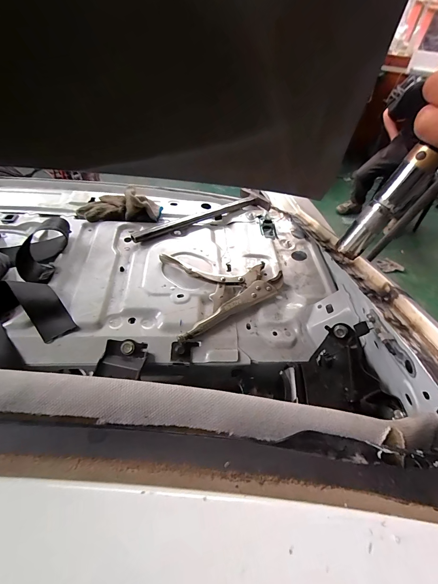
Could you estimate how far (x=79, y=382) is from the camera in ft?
0.475

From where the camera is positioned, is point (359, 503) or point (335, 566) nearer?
point (335, 566)

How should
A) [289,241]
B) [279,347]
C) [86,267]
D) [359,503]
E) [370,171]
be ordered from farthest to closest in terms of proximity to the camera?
[370,171]
[289,241]
[86,267]
[279,347]
[359,503]

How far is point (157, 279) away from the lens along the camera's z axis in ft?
1.620

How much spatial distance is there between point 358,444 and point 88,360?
0.377m

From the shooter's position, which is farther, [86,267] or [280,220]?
[280,220]

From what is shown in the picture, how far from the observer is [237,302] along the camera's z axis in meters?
0.461

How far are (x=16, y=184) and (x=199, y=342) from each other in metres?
0.599

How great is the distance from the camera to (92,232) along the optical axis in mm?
573

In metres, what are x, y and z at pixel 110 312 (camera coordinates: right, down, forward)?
(-0.172, 0.032, 0.453)

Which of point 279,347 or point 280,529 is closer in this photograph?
point 280,529

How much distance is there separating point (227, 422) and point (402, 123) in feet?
9.506

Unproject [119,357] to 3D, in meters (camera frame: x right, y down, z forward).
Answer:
(-0.143, 0.095, 0.412)

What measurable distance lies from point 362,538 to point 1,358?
48.2cm

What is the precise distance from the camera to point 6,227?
583mm

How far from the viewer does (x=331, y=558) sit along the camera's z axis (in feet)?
0.321

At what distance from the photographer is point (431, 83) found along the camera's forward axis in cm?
19.9

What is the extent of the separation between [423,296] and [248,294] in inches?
95.49

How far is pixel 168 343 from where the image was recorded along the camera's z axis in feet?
1.415

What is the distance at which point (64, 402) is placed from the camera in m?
0.141

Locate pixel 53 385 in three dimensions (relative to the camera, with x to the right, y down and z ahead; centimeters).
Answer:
(-8.2, 4.6, 14.2)

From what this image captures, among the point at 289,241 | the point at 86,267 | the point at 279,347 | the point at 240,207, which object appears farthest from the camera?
the point at 240,207

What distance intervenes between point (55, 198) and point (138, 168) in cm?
30.5
